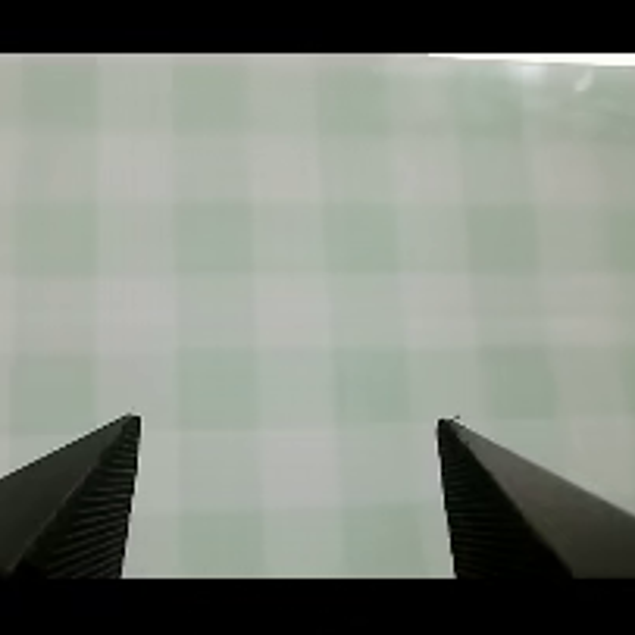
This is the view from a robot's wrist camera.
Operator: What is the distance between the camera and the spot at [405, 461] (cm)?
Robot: Depth: 37.2cm.
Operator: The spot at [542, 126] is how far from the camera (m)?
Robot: Approximately 0.423m.
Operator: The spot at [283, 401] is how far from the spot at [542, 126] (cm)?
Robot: roughly 21.2cm
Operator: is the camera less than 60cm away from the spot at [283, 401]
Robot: yep
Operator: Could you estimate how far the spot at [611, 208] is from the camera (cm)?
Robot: 41.9cm.
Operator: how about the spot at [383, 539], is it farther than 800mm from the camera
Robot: nope
